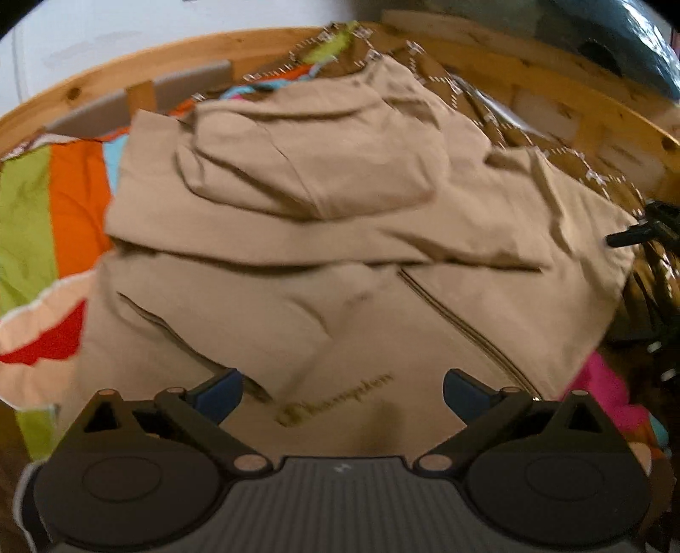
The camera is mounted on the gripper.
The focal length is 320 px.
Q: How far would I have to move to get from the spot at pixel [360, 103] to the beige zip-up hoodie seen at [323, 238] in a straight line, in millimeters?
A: ~242 mm
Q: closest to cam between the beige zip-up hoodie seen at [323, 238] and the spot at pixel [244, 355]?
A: the spot at pixel [244, 355]
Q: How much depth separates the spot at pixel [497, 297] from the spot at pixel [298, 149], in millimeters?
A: ~36 mm
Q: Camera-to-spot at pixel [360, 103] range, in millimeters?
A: ~378 mm
